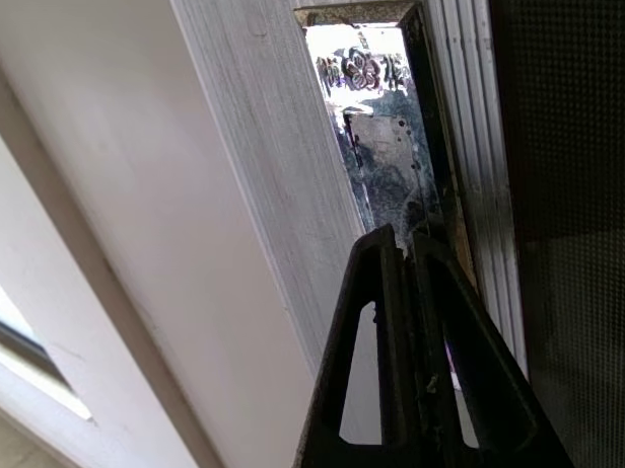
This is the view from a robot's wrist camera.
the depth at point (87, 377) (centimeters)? 113.7
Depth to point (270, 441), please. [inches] 33.0
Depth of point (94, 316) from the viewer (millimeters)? 897
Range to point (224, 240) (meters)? 0.597
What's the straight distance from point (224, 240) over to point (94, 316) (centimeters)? 38.2
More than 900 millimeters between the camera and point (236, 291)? No
